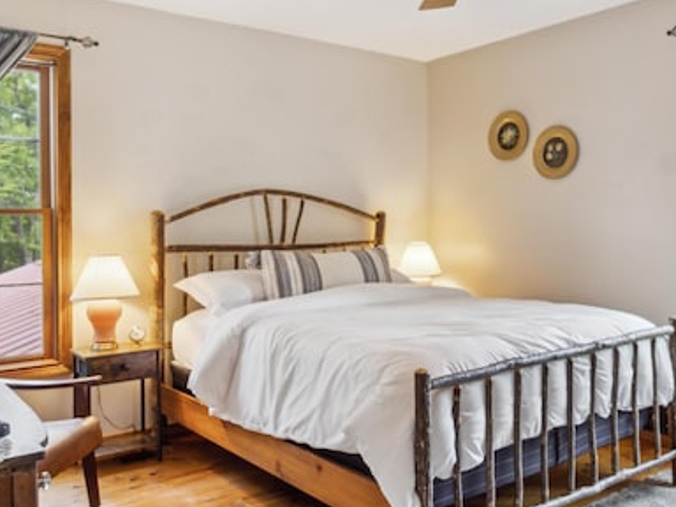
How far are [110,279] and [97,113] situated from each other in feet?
3.27

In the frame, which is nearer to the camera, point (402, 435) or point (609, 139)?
point (402, 435)

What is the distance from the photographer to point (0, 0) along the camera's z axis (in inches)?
144

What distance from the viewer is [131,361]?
364 centimetres

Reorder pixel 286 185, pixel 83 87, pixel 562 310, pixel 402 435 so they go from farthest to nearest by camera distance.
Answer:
pixel 286 185
pixel 83 87
pixel 562 310
pixel 402 435

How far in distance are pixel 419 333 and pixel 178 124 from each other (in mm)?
2270

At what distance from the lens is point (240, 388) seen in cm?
313

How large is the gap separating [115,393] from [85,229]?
3.17 ft

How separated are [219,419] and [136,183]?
155 centimetres

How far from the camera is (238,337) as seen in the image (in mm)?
3218

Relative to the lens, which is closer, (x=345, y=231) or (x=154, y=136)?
(x=154, y=136)

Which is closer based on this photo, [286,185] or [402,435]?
[402,435]

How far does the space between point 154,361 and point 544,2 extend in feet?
10.0

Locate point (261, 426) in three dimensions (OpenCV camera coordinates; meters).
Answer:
(-0.33, 0.75, 2.93)

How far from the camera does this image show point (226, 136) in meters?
4.42

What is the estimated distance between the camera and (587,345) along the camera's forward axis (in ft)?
8.96

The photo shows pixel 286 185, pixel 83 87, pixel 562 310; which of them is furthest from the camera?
pixel 286 185

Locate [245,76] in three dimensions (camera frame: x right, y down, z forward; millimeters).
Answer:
(-605, -1167, 4498)

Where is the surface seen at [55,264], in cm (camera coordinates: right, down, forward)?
(-158, 7, 387)

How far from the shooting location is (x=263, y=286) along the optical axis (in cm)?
394

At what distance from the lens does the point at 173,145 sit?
421cm

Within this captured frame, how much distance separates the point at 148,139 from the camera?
4120 mm

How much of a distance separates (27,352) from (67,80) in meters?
1.53
